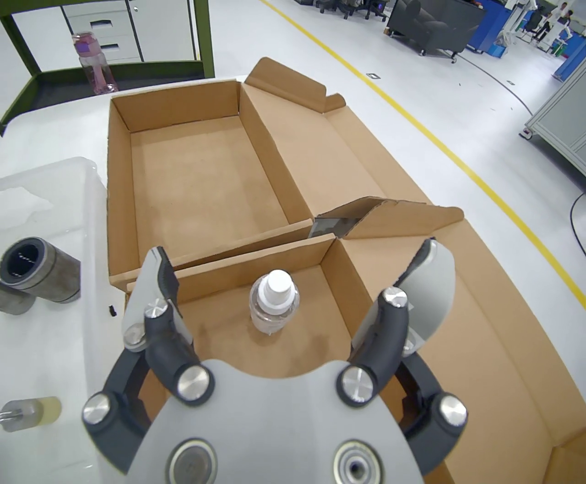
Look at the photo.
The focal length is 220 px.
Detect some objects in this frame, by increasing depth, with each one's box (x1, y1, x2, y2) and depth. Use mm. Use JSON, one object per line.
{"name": "clear plastic bottle", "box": [249, 270, 299, 335], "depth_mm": 144}
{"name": "open cardboard box", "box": [176, 199, 586, 484], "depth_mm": 241}
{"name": "open cardboard box", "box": [108, 58, 385, 290], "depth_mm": 356}
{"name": "pink water bottle", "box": [72, 32, 118, 94], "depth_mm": 607}
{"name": "black sofa", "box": [387, 0, 486, 62], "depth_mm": 2350}

